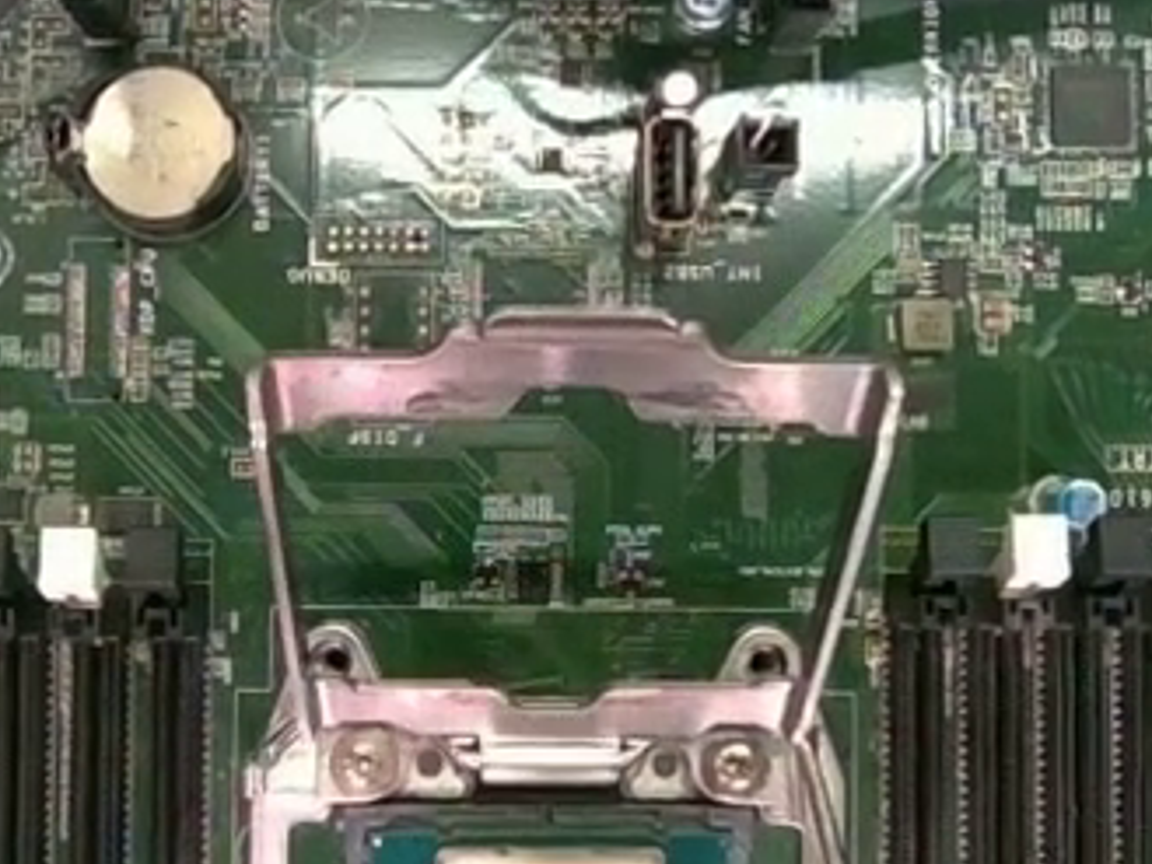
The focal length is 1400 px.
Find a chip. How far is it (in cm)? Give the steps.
Position in the image: (1090, 96)
Opposite edges: (1048, 106), (1136, 106)
Apparent span = 1136 - 1048 = 88 px
Real span ≈ 1.2 cm
Depth = focal length · real span / apparent span = 1400 · 1.2 / 88 = 19.1 cm
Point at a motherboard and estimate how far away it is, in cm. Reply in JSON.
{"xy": [1066, 407], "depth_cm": 18.2}
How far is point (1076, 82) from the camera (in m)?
0.184
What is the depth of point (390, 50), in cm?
18.3
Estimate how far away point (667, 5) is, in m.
0.184
